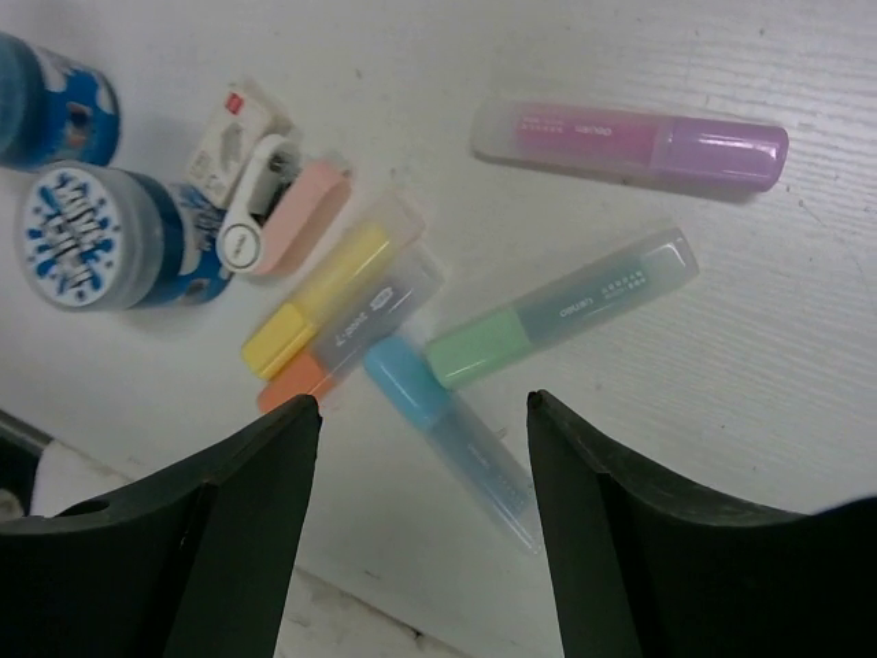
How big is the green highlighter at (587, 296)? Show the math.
Actual size ≈ 11.5 cm
Opposite edges: (433, 369), (690, 249)
Size in the image = √((690 - 433)² + (369 - 249)²) = 284 px
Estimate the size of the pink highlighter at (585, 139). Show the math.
Actual size ≈ 12.2 cm
Opposite edges: (473, 128), (784, 160)
Size in the image = √((784 - 473)² + (160 - 128)²) = 313 px
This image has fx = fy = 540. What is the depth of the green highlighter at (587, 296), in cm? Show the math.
Distance from the camera = focal length × actual size / size in the image = 540 × 11.5 / 284 = 21.9 cm
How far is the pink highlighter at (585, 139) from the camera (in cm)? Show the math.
Distance from the camera = focal length × actual size / size in the image = 540 × 12.2 / 313 = 21.0 cm
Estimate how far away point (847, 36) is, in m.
0.198
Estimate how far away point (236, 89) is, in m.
0.255
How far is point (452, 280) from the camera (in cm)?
24.9
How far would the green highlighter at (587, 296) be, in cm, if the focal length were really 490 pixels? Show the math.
Distance from the camera = focal length × actual size / size in the image = 490 × 11.5 / 284 = 19.8 cm
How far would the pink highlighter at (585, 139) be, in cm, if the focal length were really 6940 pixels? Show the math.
Distance from the camera = focal length × actual size / size in the image = 6940 × 12.2 / 313 = 270.5 cm
